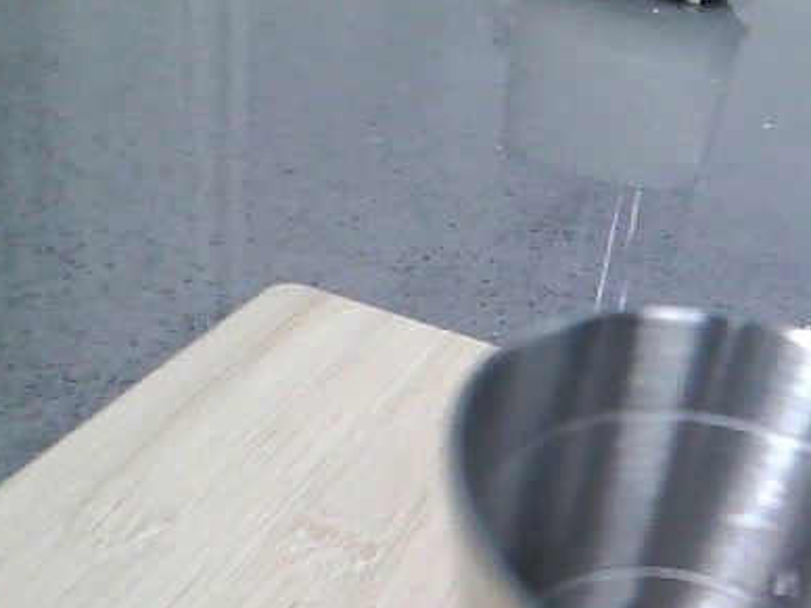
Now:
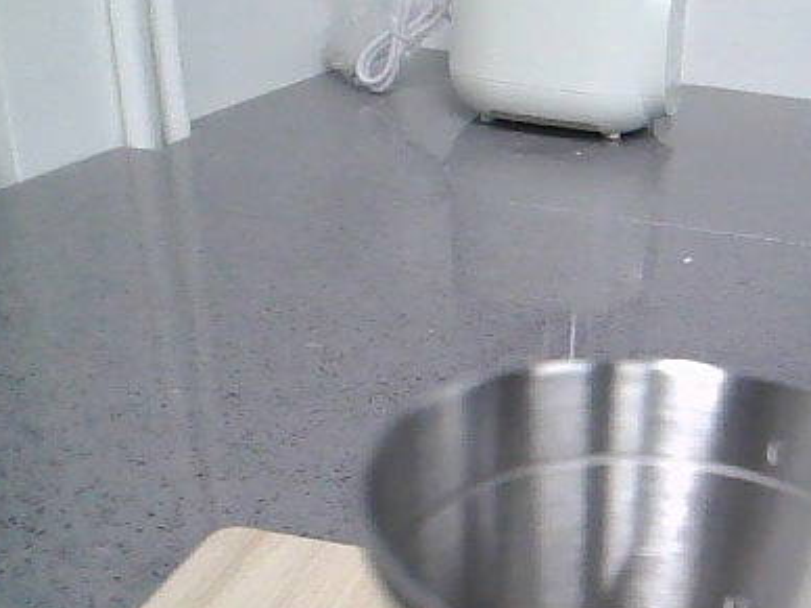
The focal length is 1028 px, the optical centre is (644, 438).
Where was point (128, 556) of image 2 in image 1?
[175, 303]
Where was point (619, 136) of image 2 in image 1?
[699, 2]
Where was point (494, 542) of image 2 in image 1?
moved
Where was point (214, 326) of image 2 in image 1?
[271, 105]
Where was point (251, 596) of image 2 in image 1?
[313, 351]
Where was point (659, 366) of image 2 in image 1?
moved
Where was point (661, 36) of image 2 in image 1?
out of view
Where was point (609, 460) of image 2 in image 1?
moved
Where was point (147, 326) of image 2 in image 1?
[200, 93]
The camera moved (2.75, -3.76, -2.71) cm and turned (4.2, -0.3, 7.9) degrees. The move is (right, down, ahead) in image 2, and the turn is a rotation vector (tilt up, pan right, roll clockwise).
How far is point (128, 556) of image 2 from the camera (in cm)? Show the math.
Same point in image 1: (175, 303)
Lens distortion: small
Corrected for the turn = (175, 303) rotated by (-4.2, 0.3, -7.9) degrees = (175, 444)
Parallax in y = 444 - 556 = -112 px
Pixels from centre = 444 - 438 = 6 px
Depth = (focal length · move down - pixels from centre · move ahead) / parallax = (1028 · (-3.76) - 6 · (-2.71)) / (-112) = (-3865.28 - (-16.26)) / (-112) = -3849.02 / (-112) = 34.4 cm
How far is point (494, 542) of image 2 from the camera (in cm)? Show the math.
Same point in image 1: it moved, so can't triangulate
Estimated depth ≈ 8.9 cm
